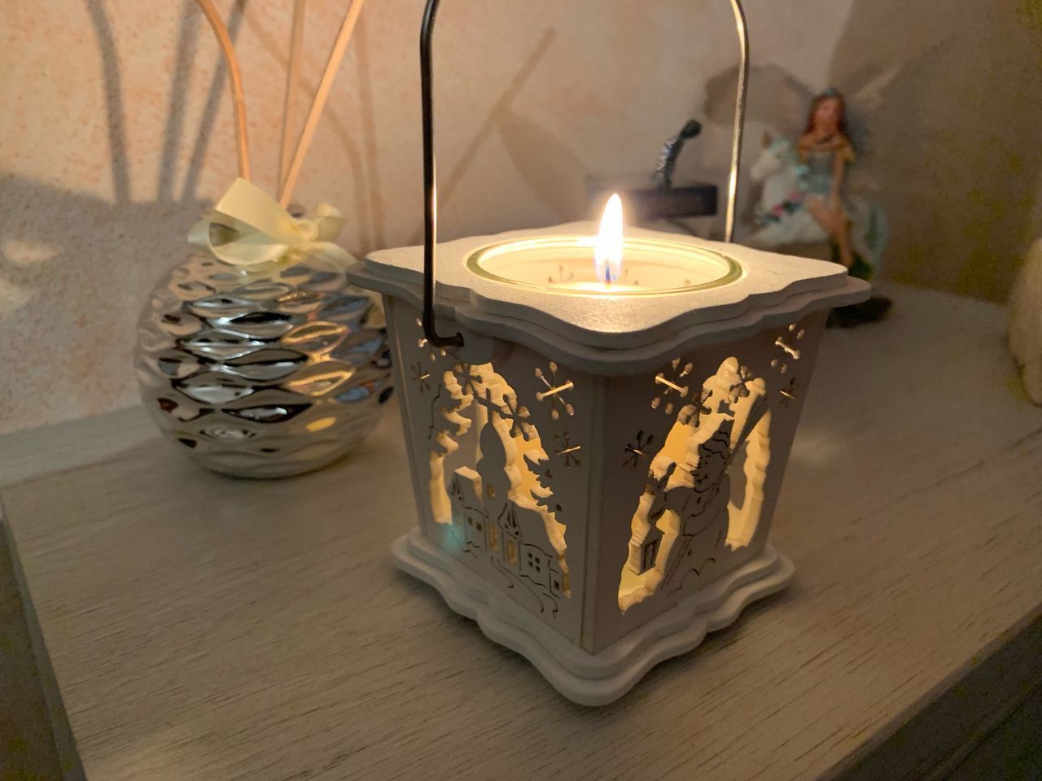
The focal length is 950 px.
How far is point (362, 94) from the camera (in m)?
0.361
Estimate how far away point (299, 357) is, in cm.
29.8
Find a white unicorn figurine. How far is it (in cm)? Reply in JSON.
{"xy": [799, 219], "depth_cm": 44.7}
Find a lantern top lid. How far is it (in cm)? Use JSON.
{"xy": [621, 309], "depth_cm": 21.1}
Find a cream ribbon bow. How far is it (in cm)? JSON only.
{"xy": [266, 228], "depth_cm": 29.5}
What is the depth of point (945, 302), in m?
0.503
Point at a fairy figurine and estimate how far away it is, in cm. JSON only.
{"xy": [818, 192], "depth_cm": 44.7}
